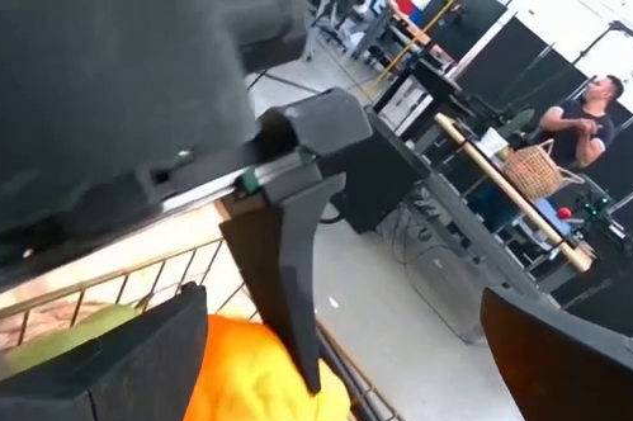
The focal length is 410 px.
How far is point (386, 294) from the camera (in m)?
2.385
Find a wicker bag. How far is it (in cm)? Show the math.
Position in the image: (532, 170)
Endpoints: (530, 146), (550, 194)
Apparent span = sqrt((550 - 530)^2 + (194 - 146)^2) = 52 px
Real span ≈ 29.8 cm
Distance = focal length * real span / apparent span = 410 * 29.8 / 52 = 235.0 cm
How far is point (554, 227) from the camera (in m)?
2.277
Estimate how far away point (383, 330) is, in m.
2.135
